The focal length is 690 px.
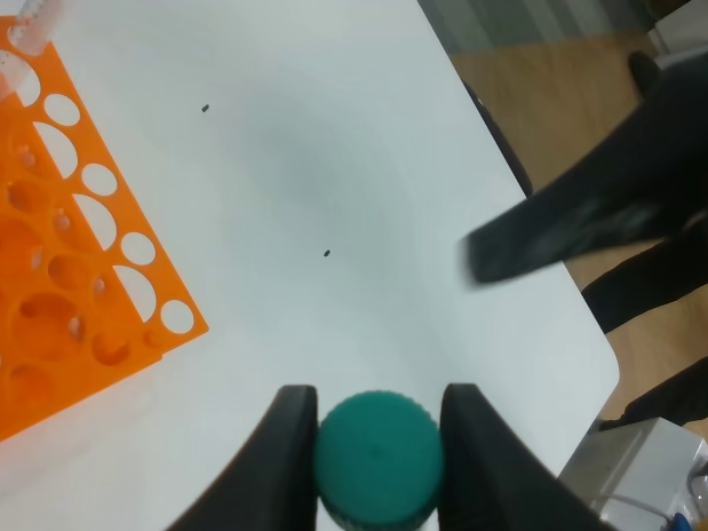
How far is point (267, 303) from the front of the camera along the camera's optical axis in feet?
1.37

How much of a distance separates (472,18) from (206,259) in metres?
2.36

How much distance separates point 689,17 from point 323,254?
165.97 inches

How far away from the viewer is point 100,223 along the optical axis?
14.22 inches

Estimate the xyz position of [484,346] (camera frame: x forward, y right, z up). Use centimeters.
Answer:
(54.5, 10.2, -6.3)

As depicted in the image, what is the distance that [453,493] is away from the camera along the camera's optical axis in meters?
0.10

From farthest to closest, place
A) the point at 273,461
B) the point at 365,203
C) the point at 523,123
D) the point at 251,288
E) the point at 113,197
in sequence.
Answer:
1. the point at 523,123
2. the point at 365,203
3. the point at 251,288
4. the point at 113,197
5. the point at 273,461

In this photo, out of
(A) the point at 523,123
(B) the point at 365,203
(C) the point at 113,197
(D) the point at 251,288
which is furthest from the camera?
(A) the point at 523,123

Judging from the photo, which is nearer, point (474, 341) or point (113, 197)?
point (113, 197)

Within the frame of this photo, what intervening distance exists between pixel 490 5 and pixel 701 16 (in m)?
1.92

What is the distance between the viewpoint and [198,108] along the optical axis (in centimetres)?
44.2

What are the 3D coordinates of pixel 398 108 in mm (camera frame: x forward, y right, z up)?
(600, 38, 136)

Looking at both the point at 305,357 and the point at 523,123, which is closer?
the point at 305,357

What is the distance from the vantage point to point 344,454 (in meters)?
0.10

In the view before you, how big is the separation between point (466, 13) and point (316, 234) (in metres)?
2.26

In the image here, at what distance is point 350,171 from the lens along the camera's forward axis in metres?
0.52

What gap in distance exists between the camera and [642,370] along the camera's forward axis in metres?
2.48

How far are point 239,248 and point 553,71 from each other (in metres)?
2.67

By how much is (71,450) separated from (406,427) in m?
0.25

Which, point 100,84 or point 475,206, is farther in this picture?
point 475,206

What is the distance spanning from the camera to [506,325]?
0.58 m

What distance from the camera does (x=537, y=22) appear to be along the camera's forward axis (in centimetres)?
292.6

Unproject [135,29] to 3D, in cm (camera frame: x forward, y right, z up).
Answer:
(43.4, -13.6, 14.7)
